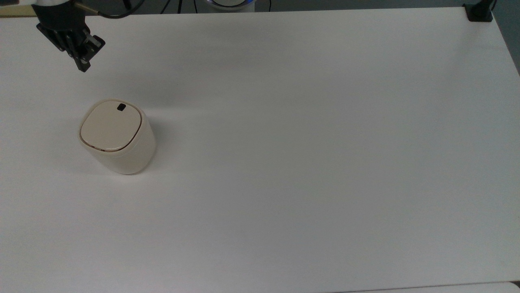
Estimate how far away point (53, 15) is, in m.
0.56
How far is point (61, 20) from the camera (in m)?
0.58
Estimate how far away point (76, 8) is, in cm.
58.3
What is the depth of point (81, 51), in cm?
67.6
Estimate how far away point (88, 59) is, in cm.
66.5
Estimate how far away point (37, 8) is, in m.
0.56
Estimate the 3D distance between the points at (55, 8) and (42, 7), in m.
0.02
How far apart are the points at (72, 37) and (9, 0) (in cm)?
11.1
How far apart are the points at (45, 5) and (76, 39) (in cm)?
9.2
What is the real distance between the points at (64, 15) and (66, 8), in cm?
1.2
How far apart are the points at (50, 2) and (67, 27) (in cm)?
5.6
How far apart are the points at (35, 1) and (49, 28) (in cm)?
6.0
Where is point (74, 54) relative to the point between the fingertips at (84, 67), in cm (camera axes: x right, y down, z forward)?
0.5, -1.4, -5.0
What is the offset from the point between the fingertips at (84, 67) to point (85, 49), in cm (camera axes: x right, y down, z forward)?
2.2, -2.4, -4.3
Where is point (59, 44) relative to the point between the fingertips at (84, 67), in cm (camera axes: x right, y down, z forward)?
-2.1, -3.2, -5.5
